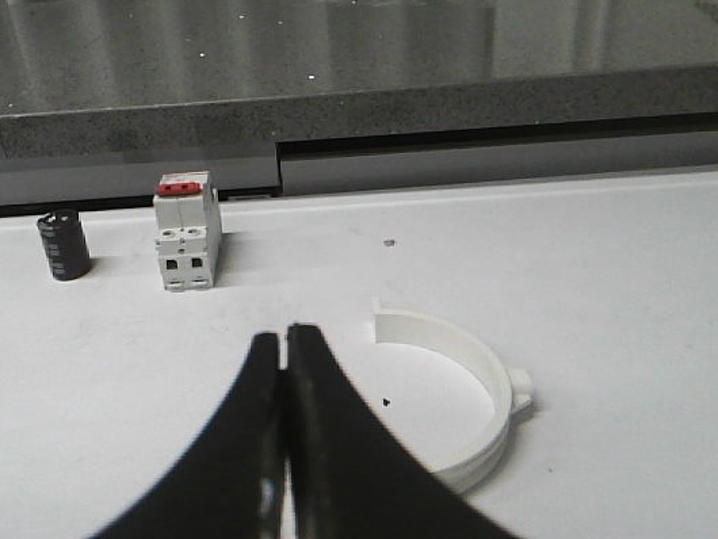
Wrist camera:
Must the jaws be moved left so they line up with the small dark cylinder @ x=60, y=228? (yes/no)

yes

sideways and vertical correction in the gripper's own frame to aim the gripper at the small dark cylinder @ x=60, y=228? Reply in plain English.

It's 164 mm left and 118 mm down in the gripper's frame.

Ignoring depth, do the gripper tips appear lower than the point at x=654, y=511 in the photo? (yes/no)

No.

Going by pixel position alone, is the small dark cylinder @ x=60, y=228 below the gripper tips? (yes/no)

No.

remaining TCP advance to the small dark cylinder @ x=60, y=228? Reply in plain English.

Looks like 343 mm.

